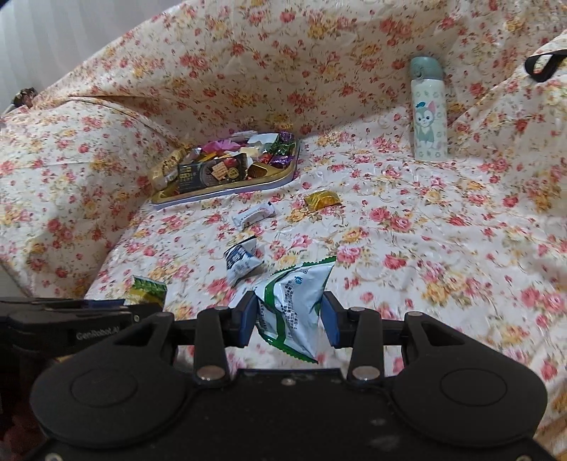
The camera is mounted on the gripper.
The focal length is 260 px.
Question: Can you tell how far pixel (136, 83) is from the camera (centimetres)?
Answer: Pixel (136, 83) sits about 44.2 cm away.

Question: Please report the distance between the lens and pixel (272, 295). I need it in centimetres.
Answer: 13.0 cm, roughly.

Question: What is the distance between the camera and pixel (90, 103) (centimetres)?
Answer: Pixel (90, 103) sits about 46.1 cm away.

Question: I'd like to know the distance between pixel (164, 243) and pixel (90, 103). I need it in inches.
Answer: About 17.6 in, straight-line.

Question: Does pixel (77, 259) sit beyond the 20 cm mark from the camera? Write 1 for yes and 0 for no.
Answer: 1

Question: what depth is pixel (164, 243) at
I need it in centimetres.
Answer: Close to 42.0 cm.

